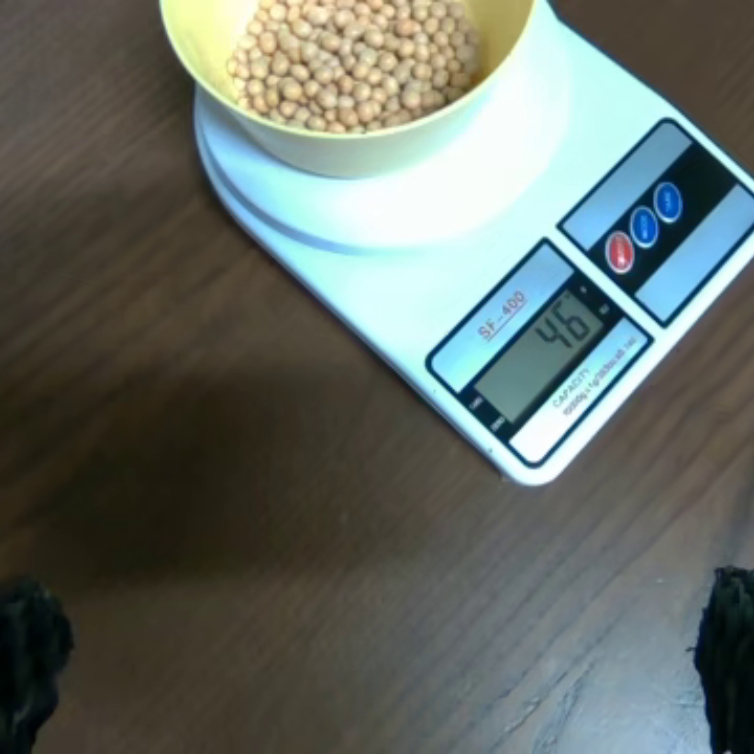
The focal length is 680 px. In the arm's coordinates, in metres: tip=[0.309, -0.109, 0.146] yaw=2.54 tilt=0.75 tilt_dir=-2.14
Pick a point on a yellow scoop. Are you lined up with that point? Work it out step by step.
Yellow scoop: at (355, 160)
Where the gripper would land, going straight down: (396, 599)
Offset right in the image ≈ -0.013 m
Offset up in the image ≈ 0.134 m
Image right, in the arm's axes = (cos(yaw), sin(yaw)) = (cos(2.54), sin(2.54)) = (-0.824, 0.566)
Image up, in the arm's axes = (-sin(yaw), cos(yaw)) = (-0.566, -0.824)
Move = offset right · image right + offset up · image up = -0.013 · (-0.824, 0.566) + 0.134 · (-0.566, -0.824) = (-0.065, -0.118) m
Target = tip + move = (0.309, -0.109) + (-0.065, -0.118) = (0.244, -0.227) m
Length of the move = √((-0.065)² + (-0.118)²) = 0.135 m
Lined up (within 0.02 m)? 0.135 ≥ 0.02, so no
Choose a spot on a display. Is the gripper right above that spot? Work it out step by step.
Display: at (560, 334)
Where the gripper would land, going straight down: (396, 599)
Offset right in the image ≈ 0.059 m
Offset up in the image ≈ 0.093 m
Image right, in the arm's axes = (cos(yaw), sin(yaw)) = (cos(2.54), sin(2.54)) = (-0.824, 0.566)
Image up, in the arm's axes = (-sin(yaw), cos(yaw)) = (-0.566, -0.824)
Move = offset right · image right + offset up · image up = 0.059 · (-0.824, 0.566) + 0.093 · (-0.566, -0.824) = (-0.101, -0.043) m
Target = tip + move = (0.309, -0.109) + (-0.101, -0.043) = (0.208, -0.152) m
Length of the move = √((-0.101)² + (-0.043)²) = 0.110 m
Lined up (within 0.02 m)? 0.110 ≥ 0.02, so no
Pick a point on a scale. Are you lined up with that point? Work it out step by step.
Scale: at (522, 262)
Where the gripper would land, going straight down: (396, 599)
Offset right in the image ≈ 0.047 m
Offset up in the image ≈ 0.119 m
Image right, in the arm's axes = (cos(yaw), sin(yaw)) = (cos(2.54), sin(2.54)) = (-0.824, 0.566)
Image up, in the arm's axes = (-sin(yaw), cos(yaw)) = (-0.566, -0.824)
Move = offset right · image right + offset up · image up = 0.047 · (-0.824, 0.566) + 0.119 · (-0.566, -0.824) = (-0.106, -0.071) m
Target = tip + move = (0.309, -0.109) + (-0.106, -0.071) = (0.203, -0.180) m
Length of the move = √((-0.106)² + (-0.071)²) = 0.128 m
Lined up (within 0.02 m)? 0.128 ≥ 0.02, so no
